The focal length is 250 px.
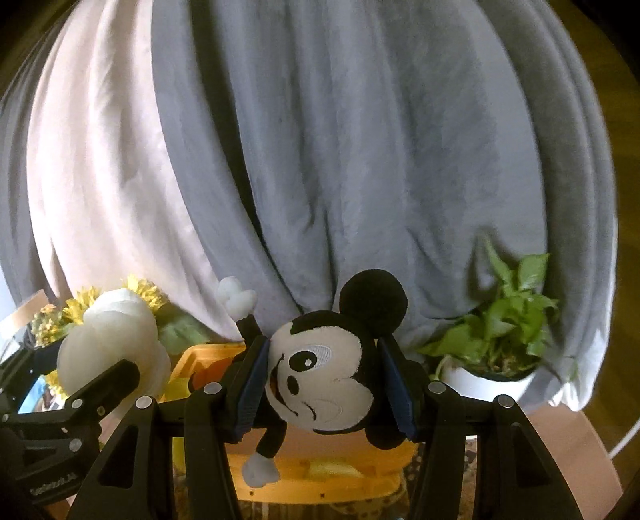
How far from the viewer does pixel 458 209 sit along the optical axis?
278 millimetres

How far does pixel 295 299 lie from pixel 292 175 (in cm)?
18.3

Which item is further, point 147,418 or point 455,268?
point 455,268

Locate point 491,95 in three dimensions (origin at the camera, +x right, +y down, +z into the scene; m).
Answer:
(0.191, -0.205, 0.175)

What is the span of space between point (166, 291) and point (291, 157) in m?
0.29

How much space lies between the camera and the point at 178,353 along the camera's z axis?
31.6 centimetres

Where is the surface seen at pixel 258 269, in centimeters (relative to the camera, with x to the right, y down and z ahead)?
(-8.7, -0.7, 32.2)

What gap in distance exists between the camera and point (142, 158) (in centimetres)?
29.7

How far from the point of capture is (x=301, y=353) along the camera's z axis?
10.3cm

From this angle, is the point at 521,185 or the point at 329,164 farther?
the point at 329,164

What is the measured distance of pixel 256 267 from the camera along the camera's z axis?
320 millimetres

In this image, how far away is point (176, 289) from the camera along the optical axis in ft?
1.17

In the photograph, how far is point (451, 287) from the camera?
0.36m

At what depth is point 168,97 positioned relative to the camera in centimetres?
23.8

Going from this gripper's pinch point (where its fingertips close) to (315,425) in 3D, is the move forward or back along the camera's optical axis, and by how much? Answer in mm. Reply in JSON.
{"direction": "back", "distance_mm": 33}

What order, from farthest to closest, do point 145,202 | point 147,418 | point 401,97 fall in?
1. point 145,202
2. point 401,97
3. point 147,418

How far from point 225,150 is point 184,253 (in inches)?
8.02

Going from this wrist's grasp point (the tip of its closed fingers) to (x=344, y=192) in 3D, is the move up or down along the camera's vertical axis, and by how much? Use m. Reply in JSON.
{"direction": "up", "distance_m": 0.127}

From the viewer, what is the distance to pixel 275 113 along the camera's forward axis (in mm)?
249

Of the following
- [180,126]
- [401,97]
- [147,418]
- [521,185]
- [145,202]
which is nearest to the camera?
[147,418]

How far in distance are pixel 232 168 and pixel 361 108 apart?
0.17m

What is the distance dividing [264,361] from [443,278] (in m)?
0.34

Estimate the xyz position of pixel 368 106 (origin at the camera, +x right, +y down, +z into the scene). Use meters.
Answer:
(0.047, -0.174, 0.210)

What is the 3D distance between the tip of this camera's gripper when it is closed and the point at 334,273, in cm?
23.3

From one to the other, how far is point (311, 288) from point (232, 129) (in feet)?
0.83

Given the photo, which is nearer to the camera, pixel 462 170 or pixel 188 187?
pixel 462 170

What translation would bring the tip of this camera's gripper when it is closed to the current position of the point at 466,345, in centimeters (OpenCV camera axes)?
(14.8, 3.7, 8.9)
